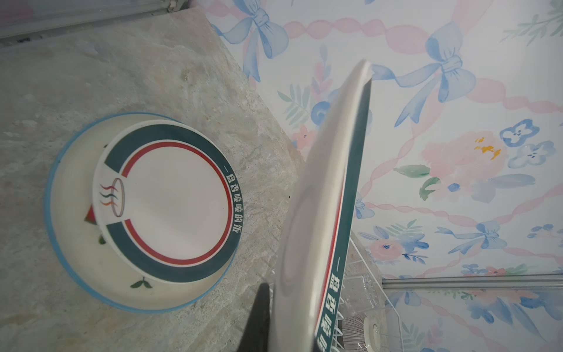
estimated width of the top plate at column 167, row 197 (meters): 0.175
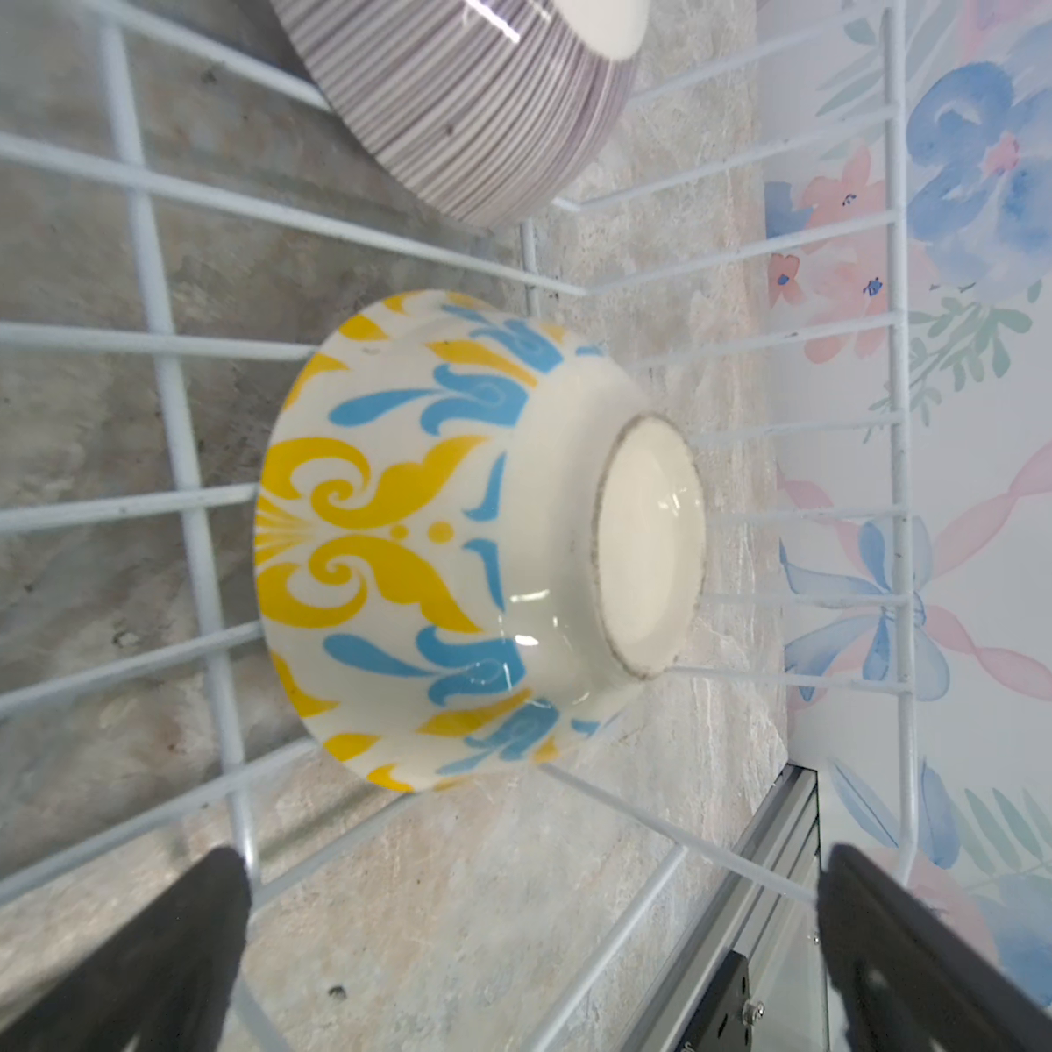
estimated width of the yellow-blue patterned bowl at column 480, row 509 (meters): 0.093
